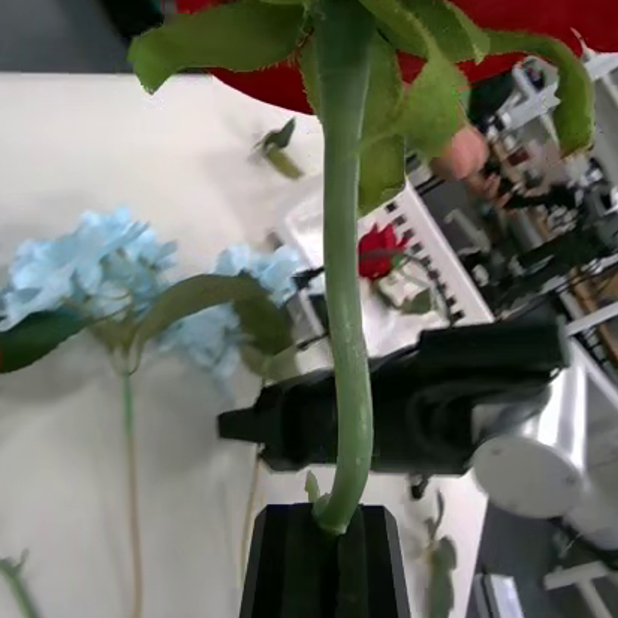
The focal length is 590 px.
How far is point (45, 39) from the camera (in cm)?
177.2
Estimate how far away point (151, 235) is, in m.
0.451
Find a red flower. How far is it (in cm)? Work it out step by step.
Pixel: (376, 240)
Edges: (381, 229), (381, 277)
Apparent size = 277 − 229 = 48 px
Real size ≈ 7.2 cm
Depth = focal length × real size ÷ apparent size = 590 × 7.2 ÷ 48 = 88.5 cm
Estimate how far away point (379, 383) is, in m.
0.366
